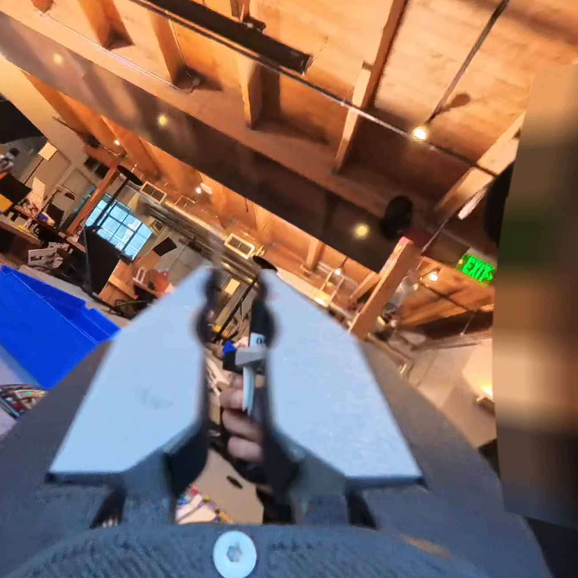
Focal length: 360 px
quick q: point (18, 327) farther from cam than point (221, 395)? (Y/N) Y
Estimate the camera's range to point (408, 289). I need it in cm. 502cm
I'm checking: point (209, 46) further than 900cm from the camera? (Y/N) N
Which of the two, point (155, 31) or point (217, 119), is further from the camera? point (217, 119)
How far is point (454, 256) from me, looking through this camera in cm? 435cm
What's the straight distance from point (454, 256) over to point (408, 289) in cm? 82cm
Next, the distance between point (209, 46) and point (217, 119). I need it in cm. 79cm
